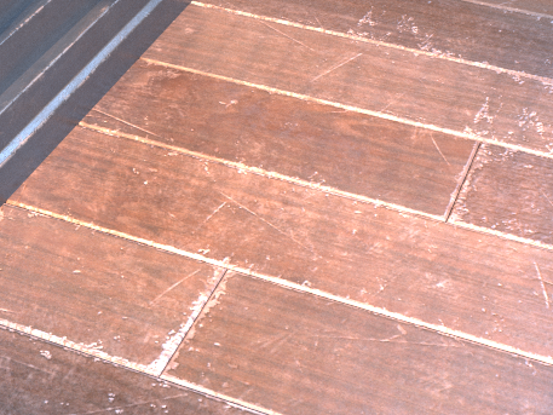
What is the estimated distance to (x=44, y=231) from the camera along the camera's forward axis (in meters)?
2.44

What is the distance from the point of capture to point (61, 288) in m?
2.31

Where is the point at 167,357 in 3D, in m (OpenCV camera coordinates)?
(-0.22, 0.30, 2.16)

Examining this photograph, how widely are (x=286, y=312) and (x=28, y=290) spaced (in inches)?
21.7

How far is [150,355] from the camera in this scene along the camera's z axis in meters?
2.17

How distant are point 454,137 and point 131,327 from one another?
967 mm

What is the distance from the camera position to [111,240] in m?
2.41

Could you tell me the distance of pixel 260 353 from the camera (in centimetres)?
217

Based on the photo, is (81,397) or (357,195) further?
(357,195)

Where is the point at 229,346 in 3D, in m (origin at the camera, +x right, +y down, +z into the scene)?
(-0.09, 0.28, 2.18)

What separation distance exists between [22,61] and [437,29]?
3.93ft

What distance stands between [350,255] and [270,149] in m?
0.41

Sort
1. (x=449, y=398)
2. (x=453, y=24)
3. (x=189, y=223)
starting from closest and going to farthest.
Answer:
(x=449, y=398), (x=189, y=223), (x=453, y=24)

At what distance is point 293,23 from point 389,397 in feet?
4.45

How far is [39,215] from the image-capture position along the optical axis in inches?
97.6

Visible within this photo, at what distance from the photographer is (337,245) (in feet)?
7.86

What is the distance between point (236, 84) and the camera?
9.38ft

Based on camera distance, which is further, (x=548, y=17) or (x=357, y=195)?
(x=548, y=17)

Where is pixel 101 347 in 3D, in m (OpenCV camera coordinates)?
(-0.35, 0.28, 2.18)

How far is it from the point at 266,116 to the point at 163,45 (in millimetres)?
447

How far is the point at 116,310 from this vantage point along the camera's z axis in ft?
7.41

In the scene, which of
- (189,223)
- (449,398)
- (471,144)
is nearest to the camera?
(449,398)
